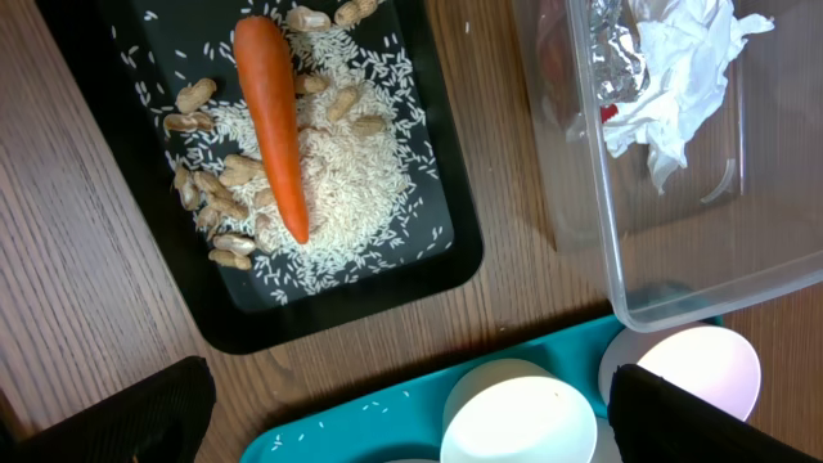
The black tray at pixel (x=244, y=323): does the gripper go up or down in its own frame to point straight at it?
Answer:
down
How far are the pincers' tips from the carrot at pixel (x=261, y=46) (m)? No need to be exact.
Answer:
0.21m
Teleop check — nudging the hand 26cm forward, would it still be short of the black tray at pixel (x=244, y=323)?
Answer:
no
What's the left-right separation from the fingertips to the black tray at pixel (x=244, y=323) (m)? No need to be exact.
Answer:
left by 0.12m
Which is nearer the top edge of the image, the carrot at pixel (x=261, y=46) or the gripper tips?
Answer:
the carrot at pixel (x=261, y=46)
